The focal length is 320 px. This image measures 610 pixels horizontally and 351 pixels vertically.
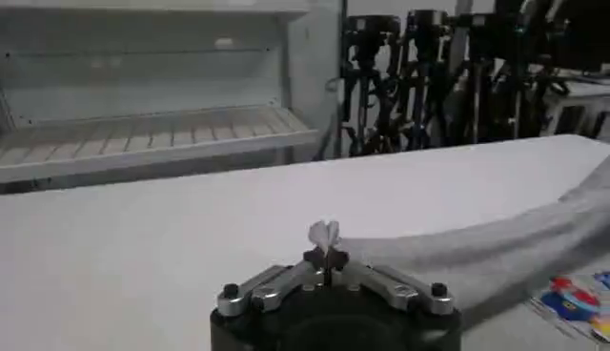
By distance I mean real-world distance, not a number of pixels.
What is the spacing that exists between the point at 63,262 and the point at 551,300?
0.488 metres

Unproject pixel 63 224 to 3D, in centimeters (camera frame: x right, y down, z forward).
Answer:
(-31.0, 5.7, 39.9)

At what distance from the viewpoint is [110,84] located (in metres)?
1.044

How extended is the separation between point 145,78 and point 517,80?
149.7 cm

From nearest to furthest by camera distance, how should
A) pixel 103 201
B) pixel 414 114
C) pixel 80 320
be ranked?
pixel 80 320 < pixel 103 201 < pixel 414 114

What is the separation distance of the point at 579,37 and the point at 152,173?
6.286ft

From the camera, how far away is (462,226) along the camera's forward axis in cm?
40.3

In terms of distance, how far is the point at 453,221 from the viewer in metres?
0.413

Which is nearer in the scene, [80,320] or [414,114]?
[80,320]

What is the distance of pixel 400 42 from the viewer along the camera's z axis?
957mm

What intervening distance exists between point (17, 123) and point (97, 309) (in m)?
1.060

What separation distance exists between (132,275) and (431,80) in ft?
4.255

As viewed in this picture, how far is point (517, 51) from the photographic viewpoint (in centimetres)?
136.8

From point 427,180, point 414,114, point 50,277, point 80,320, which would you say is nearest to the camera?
point 80,320

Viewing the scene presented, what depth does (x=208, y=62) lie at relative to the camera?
44.06 inches

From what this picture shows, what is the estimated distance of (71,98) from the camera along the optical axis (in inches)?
40.19

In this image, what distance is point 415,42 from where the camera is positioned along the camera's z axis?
1.201 metres

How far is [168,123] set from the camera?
103.4 centimetres

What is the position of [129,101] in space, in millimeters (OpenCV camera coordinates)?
(-612, -270, 1081)

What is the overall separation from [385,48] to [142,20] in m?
0.808

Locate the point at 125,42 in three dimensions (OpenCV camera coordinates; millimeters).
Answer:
(-588, -446, 1015)

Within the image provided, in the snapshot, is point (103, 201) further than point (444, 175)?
No

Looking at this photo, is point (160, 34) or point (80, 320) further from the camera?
point (160, 34)
